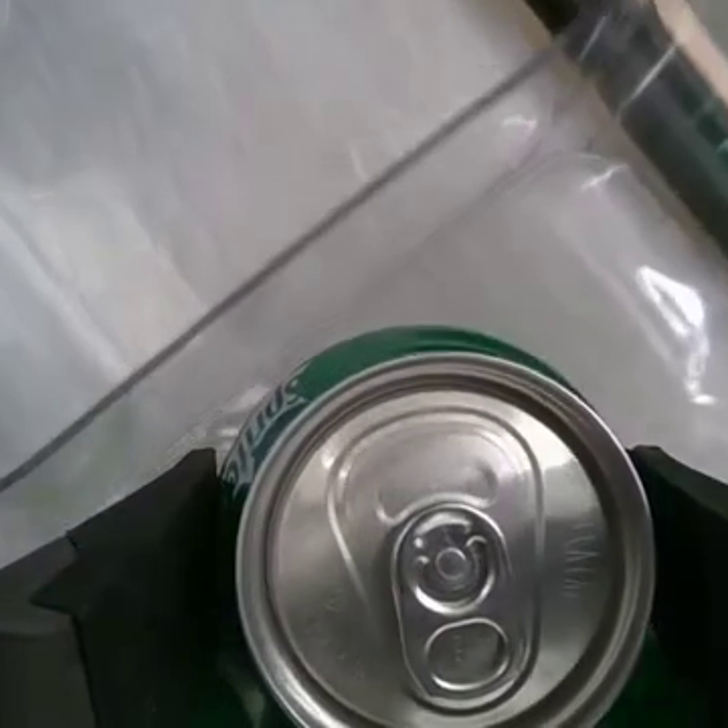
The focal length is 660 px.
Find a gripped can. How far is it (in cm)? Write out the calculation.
Location: (443, 542)
Endpoints: (238, 531), (651, 523)
Apparent size = sqrt((651 - 238)**2 + (531 - 523)**2) = 413 px
Actual size ~ 5.3 cm
Distance = focal length * actual size / apparent size = 660 * 5.3 / 413 = 8.5 cm
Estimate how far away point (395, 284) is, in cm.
21.8
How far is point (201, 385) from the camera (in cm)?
21.5
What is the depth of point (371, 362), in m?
0.084
